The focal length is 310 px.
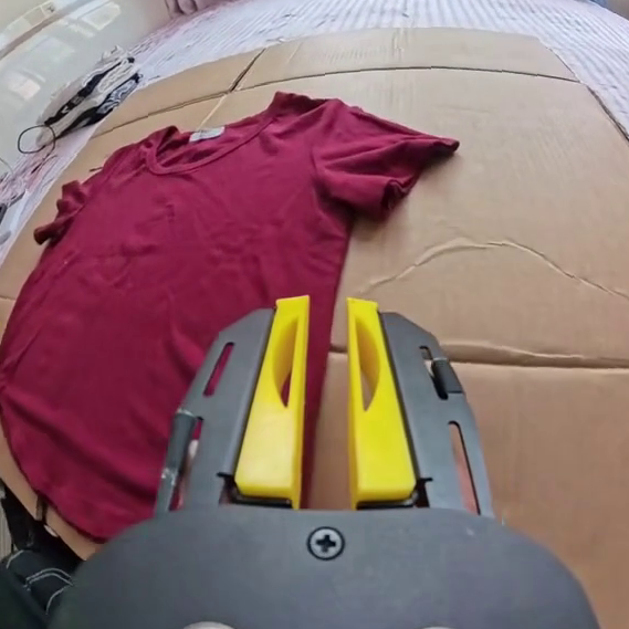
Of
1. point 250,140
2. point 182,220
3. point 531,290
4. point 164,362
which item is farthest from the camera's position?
point 250,140

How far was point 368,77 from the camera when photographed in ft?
1.40

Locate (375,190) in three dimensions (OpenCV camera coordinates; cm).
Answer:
(5.4, -11.1, 26.1)

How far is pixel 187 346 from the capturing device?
26.8 centimetres

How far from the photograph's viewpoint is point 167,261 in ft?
1.06

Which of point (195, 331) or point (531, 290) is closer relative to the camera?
point (531, 290)

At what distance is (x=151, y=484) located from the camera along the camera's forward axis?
22.2 cm

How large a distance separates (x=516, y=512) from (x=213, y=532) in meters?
0.21

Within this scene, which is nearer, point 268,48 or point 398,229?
point 398,229

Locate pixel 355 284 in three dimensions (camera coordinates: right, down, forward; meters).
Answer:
(0.034, -0.025, 0.256)

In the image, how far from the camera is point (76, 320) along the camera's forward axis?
1.075 ft

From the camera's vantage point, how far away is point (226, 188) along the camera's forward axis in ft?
1.16

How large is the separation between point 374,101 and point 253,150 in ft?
0.64

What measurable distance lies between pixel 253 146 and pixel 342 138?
0.13 m

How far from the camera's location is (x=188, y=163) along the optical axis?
408 mm

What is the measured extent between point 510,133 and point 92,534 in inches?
25.33

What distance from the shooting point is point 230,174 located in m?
0.37

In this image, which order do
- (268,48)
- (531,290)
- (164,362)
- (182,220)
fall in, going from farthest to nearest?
(268,48) → (182,220) → (164,362) → (531,290)

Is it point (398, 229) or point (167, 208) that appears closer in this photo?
point (398, 229)

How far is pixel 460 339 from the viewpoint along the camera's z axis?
21.5cm

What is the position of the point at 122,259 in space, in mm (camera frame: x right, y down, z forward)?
(-247, -68, 349)

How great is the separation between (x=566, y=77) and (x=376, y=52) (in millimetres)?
374

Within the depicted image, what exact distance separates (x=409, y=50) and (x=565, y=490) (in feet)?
2.33
